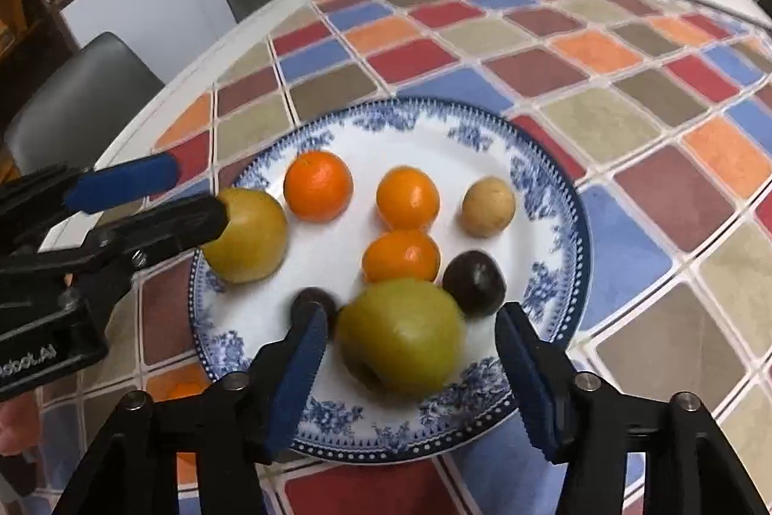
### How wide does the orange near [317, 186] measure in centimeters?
3.8 centimetres

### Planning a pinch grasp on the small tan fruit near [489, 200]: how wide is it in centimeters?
3.0 centimetres

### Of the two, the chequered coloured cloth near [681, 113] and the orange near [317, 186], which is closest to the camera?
the orange

